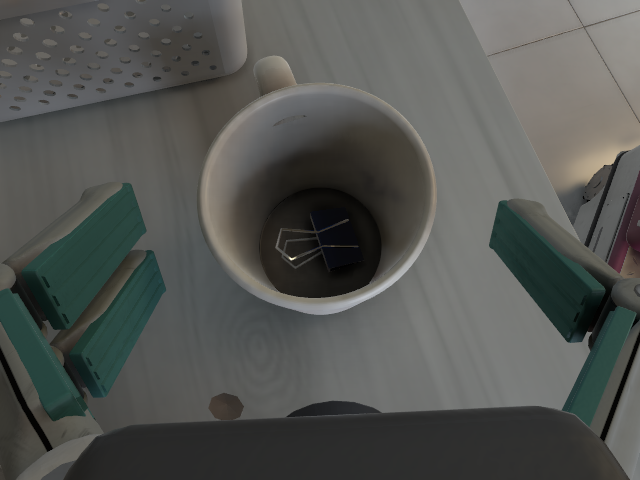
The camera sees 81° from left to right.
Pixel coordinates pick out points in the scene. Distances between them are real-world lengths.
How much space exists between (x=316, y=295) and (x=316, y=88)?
11.0cm

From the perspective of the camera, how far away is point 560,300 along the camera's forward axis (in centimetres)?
9.7

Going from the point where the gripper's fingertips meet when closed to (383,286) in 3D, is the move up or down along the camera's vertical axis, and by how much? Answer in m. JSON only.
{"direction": "down", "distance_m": 0.017}

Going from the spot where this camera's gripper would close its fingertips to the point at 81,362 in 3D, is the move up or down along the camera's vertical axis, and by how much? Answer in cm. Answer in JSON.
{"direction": "down", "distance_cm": 3.4}

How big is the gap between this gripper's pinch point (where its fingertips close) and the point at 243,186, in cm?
4.8

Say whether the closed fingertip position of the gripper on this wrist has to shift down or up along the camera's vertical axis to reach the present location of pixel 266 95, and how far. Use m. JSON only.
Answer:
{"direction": "up", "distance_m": 0.048}

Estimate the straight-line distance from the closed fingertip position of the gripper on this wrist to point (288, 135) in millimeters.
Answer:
49

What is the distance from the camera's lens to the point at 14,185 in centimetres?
22.9

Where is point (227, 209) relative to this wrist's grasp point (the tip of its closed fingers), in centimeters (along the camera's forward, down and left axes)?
(1.5, -0.9, 3.7)

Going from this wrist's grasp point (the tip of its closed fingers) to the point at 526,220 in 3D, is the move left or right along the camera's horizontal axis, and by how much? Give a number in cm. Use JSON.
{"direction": "right", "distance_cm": 6.3}

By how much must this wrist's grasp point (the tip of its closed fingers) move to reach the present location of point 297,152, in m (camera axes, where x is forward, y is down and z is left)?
(0.040, -0.037, 0.011)

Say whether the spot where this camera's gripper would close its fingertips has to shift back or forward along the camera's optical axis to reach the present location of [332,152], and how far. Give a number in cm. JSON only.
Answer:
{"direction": "forward", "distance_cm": 4.2}

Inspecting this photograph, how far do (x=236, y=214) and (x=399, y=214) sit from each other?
0.230 ft

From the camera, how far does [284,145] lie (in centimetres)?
16.3

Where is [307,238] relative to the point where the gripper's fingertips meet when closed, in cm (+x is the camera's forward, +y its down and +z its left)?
(7.7, 0.2, 0.8)

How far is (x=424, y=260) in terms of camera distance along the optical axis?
214mm

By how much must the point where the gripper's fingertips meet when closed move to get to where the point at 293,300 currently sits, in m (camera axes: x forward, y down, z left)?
(-0.017, 0.022, 0.009)

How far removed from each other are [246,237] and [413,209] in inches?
3.18

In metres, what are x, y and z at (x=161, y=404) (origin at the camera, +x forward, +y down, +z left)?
(0.199, 0.087, 0.084)

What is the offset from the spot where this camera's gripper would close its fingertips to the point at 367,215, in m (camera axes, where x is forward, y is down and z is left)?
(0.081, -0.011, -0.026)
